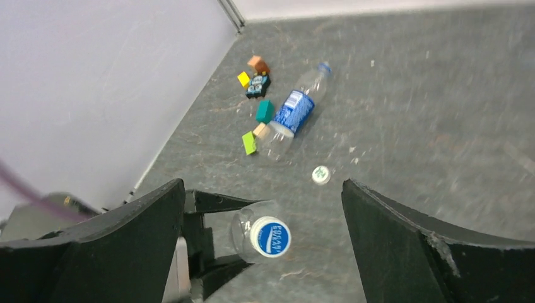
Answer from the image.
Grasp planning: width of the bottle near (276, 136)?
About 5.3 cm
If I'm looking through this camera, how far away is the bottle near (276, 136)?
About 54.5 cm
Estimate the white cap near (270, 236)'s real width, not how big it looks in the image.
About 3.4 cm
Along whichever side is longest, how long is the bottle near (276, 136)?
About 22.3 cm
